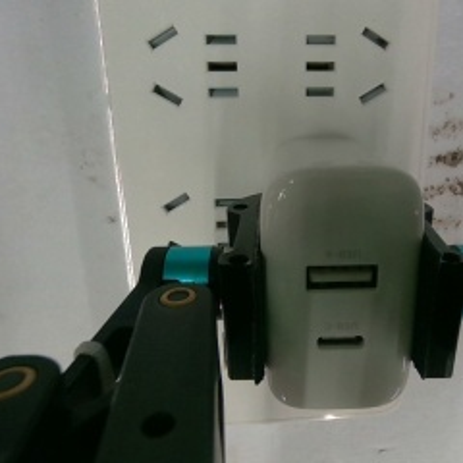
Prompt: depth of the white charger seen at column 340, row 213
(A) 2.0 cm
(B) 4.1 cm
(C) 8.2 cm
Response: (C)

Prompt: Grasp planning: width of the white charger seen at column 340, row 213?
(A) 3.1 cm
(B) 6.7 cm
(C) 4.6 cm
(D) 10.0 cm
Response: (A)

Prompt: Looking at this picture, how long is the white charger seen at column 340, row 213?
(A) 5.3 cm
(B) 3.4 cm
Response: (A)

